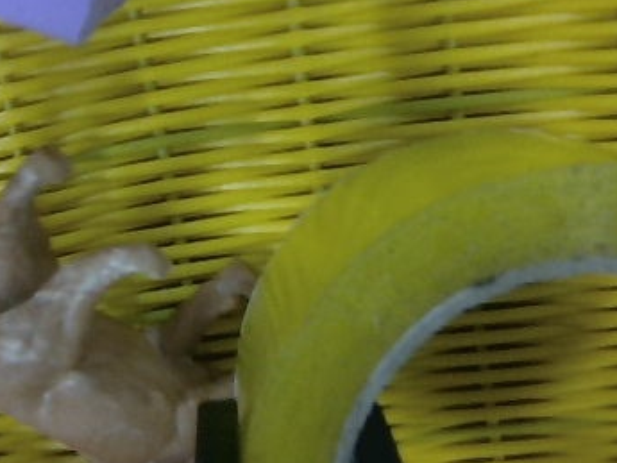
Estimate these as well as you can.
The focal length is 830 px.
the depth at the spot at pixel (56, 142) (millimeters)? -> 184
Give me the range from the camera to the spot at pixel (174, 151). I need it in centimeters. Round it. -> 19
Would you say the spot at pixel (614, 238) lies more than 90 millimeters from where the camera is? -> yes
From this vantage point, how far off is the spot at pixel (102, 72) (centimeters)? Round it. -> 18
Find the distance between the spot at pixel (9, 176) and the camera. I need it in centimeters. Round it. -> 19
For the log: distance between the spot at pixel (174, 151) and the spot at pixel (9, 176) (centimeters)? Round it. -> 4
